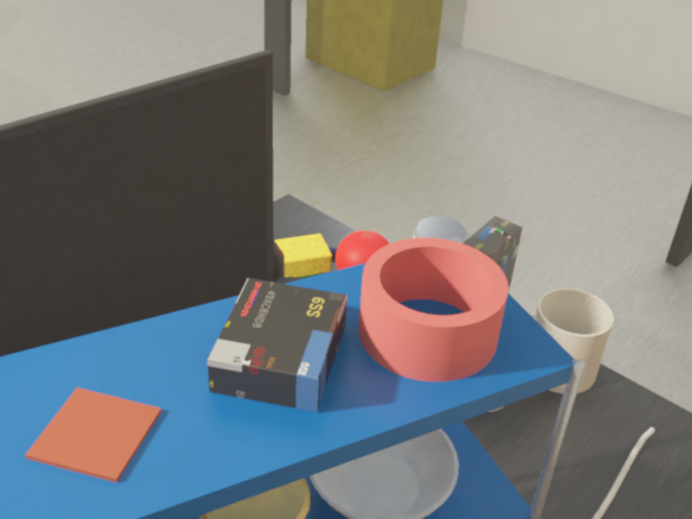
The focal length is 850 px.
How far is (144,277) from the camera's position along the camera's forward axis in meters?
0.779

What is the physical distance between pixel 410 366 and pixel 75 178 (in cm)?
31.3

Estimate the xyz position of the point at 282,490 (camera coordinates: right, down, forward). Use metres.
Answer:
(-0.048, 0.176, 0.646)

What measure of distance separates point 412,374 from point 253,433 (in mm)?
113

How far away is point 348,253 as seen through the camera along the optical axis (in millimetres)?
1161

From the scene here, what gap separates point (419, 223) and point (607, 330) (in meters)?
0.285

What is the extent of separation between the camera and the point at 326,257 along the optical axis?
120.0cm

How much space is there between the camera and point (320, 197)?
9.300 feet

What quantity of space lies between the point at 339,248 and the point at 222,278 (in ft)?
1.150

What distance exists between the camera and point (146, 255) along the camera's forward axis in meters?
0.768

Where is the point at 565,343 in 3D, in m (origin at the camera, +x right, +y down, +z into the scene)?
(0.262, 0.100, 1.006)

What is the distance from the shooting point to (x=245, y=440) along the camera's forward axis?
0.515 meters

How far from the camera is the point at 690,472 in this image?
37.78 inches

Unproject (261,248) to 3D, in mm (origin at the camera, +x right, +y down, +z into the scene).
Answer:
(-87, -11, 868)

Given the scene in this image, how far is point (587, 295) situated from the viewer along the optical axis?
41.81 inches

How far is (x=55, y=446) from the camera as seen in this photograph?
50.0cm

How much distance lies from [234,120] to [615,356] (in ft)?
5.762

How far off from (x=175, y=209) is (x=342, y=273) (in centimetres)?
19.5
